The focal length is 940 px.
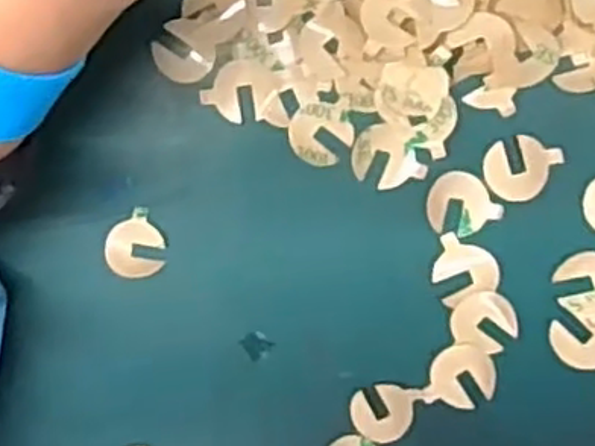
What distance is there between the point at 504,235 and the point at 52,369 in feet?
0.435

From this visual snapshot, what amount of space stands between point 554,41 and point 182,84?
0.326 feet

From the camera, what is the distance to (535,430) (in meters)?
0.274

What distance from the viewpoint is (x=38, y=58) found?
18.3cm

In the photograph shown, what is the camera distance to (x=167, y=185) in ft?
0.866

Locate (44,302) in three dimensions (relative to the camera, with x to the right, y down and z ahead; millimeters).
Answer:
(-73, 23, 268)

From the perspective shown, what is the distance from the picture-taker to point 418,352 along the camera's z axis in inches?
10.60

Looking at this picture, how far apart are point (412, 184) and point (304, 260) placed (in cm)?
3.6

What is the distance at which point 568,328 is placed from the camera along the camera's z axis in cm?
26.8

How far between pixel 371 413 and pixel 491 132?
0.084 meters

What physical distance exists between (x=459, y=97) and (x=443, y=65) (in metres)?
0.011

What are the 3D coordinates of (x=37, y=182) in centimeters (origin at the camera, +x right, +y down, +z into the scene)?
(-7.3, -1.1, 25.8)

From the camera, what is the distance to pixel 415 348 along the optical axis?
0.269 m

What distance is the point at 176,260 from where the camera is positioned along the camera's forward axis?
0.268 m

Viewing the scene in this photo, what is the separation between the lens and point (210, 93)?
0.259 meters

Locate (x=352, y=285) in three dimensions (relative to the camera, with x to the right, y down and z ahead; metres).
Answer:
(0.014, 0.017, 0.268)

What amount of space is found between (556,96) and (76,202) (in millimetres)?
134

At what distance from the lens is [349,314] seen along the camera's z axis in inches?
10.57
